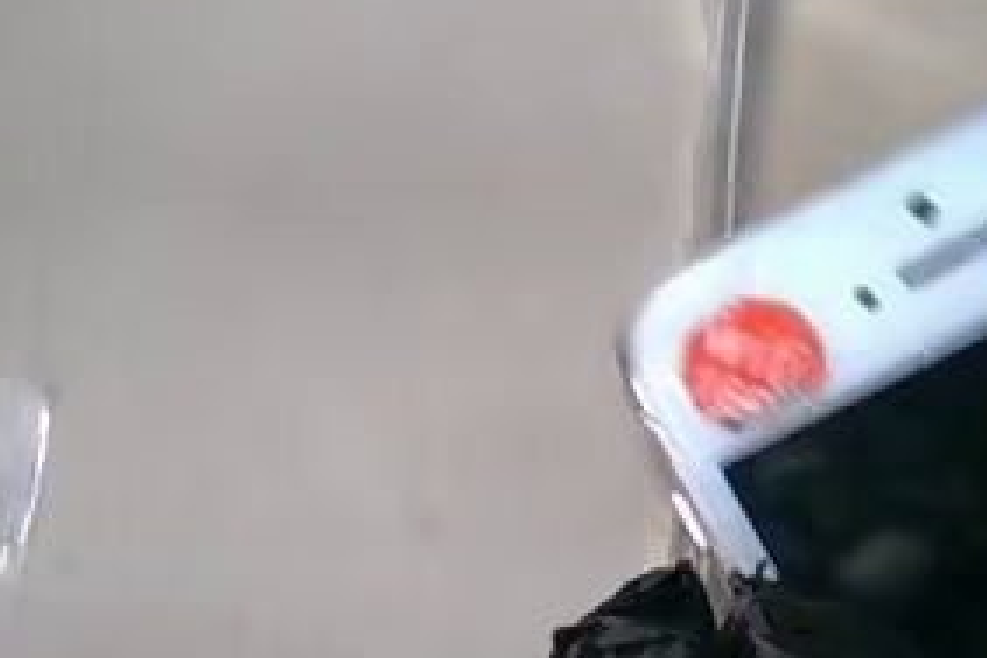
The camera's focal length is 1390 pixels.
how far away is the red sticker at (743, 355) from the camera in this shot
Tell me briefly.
The red sticker at (743, 355) lies at roughly 11.2 centimeters from the camera.

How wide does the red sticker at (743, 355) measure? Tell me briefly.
The width across the red sticker at (743, 355) works out to 1.1 centimeters.

